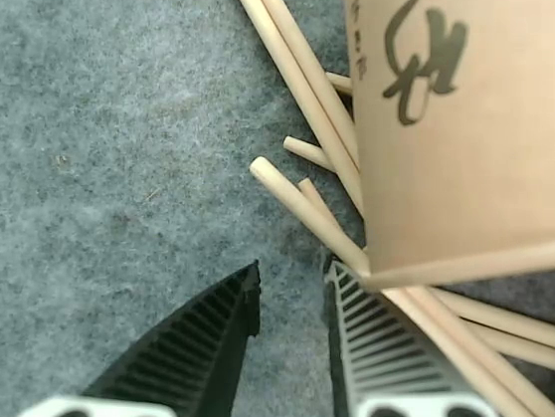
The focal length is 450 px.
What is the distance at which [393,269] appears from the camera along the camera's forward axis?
0.251ft

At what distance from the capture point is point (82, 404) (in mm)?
72

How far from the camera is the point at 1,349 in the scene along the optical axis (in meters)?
0.146

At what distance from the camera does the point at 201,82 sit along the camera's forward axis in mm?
142

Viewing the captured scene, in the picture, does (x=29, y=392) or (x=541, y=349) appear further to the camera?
(x=29, y=392)

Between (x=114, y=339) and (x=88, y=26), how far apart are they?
0.103m

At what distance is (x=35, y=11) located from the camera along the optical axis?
153mm

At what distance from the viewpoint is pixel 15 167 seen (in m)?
0.150

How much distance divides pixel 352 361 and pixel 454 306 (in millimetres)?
53

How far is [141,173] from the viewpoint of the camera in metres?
0.143

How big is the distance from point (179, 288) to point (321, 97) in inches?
2.83

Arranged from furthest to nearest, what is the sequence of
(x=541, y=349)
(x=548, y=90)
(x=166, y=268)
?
(x=166, y=268)
(x=541, y=349)
(x=548, y=90)

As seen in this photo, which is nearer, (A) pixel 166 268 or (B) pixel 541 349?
(B) pixel 541 349

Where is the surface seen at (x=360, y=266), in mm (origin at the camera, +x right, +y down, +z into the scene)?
(23, 16, 127)

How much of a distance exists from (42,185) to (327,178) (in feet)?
0.307

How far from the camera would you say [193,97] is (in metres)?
0.142

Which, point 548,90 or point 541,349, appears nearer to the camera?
point 548,90

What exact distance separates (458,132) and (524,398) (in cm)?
8.4

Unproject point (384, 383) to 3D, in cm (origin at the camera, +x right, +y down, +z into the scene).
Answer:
(1.8, 2.9, 7.5)

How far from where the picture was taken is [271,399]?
0.132 metres

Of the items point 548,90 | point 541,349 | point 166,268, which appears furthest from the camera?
point 166,268

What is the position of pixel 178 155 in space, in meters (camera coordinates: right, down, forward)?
(-0.031, -0.017, 0.141)
